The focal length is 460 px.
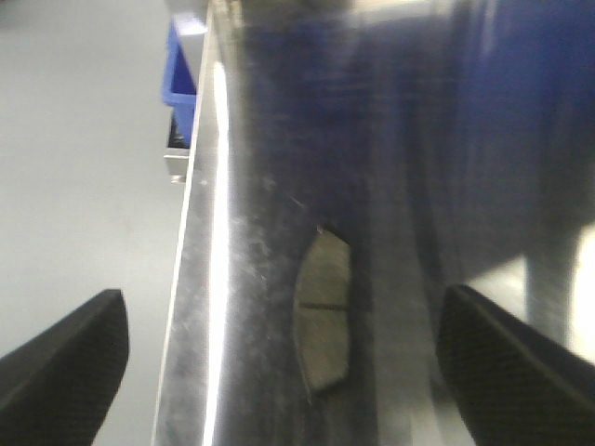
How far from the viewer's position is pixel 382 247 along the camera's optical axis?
1.068 feet

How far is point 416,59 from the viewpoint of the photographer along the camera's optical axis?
1.329ft

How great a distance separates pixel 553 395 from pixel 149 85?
50.48 inches

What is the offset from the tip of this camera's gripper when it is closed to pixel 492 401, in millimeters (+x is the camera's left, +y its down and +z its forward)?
(-41, 10, -27)

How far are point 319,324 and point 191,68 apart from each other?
0.390m

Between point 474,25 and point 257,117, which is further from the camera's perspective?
point 474,25

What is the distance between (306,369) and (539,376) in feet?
0.728

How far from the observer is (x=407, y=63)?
15.87 inches

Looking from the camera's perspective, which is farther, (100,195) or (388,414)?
(100,195)

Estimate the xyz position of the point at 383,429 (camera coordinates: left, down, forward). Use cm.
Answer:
(-5.7, 13.4, 27.3)

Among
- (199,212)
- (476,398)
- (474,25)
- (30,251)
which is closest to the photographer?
(476,398)

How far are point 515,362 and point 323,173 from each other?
27.6 cm

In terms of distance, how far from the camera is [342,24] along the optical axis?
1.403 ft

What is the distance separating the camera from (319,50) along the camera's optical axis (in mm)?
414

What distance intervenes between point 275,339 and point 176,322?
6.8 centimetres

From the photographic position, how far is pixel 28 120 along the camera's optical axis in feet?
4.158

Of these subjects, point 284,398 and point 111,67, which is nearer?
point 284,398

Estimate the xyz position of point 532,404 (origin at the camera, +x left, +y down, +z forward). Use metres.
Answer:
(-0.042, 0.035, 0.079)

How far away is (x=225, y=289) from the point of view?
31.7 centimetres

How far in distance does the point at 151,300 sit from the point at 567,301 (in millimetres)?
920

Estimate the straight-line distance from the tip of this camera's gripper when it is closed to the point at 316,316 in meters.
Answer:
0.182

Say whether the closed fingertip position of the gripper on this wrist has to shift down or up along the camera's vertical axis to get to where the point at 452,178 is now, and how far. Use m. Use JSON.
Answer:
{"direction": "up", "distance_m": 0.048}

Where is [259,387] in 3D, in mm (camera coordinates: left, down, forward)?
(16, 115, 286)

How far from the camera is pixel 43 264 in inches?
43.42

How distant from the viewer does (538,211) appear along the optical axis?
33.4cm

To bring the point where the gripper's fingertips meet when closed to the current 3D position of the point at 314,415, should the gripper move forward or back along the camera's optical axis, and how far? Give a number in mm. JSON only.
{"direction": "forward", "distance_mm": 157}

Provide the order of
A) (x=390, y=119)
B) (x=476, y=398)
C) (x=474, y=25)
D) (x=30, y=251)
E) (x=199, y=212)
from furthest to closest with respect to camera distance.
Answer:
(x=30, y=251) → (x=474, y=25) → (x=390, y=119) → (x=199, y=212) → (x=476, y=398)
